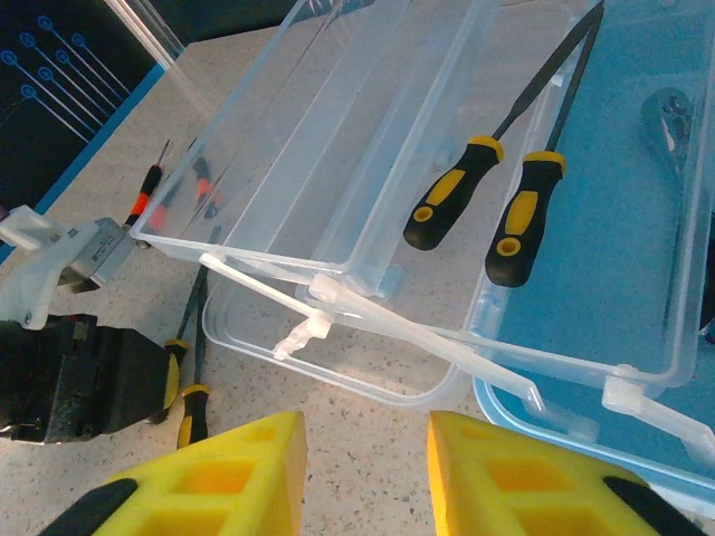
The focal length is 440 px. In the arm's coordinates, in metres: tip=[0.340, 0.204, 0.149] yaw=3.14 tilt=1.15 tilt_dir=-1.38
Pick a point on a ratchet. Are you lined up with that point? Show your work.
Ratchet: pixel (676, 112)
Where the gripper would land if lowered straight down: (484, 519)
Error right in the picture ~ 0.144 m
Error up in the picture ~ 0.188 m
Picture right, in the arm's axes = (cos(yaw), sin(yaw)) = (cos(3.14), sin(3.14)) = (-1.000, 0.002)
Picture up, in the arm's axes = (-sin(yaw), cos(yaw)) = (-0.002, -1.000)
Move = error right * picture right + error up * picture up = 0.144 * (-1.000, 0.002) + 0.188 * (-0.002, -1.000) = (-0.144, -0.188) m
Target = tip + move = (0.340, 0.204) + (-0.144, -0.188) = (0.196, 0.016) m
Length of the move = sqrt((-0.144)**2 + (-0.188)**2) = 0.237 m
Lined up (within 0.02 m)? 0.237 >= 0.02, so no
